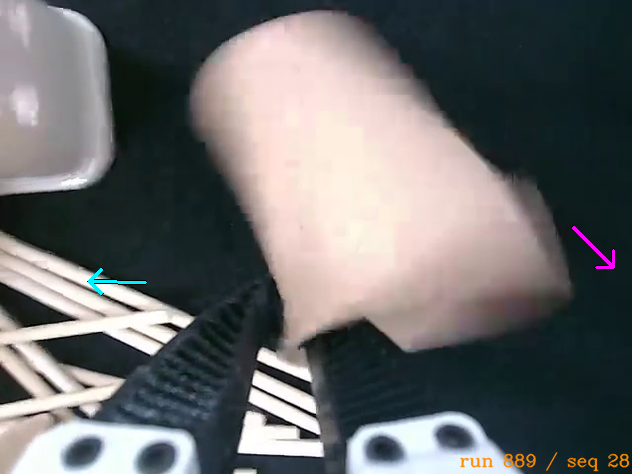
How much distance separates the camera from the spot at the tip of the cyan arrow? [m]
approx. 0.187 m

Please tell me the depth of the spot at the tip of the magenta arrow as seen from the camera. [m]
approx. 0.169 m

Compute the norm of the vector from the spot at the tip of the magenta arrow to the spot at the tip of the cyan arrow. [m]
approx. 0.209 m

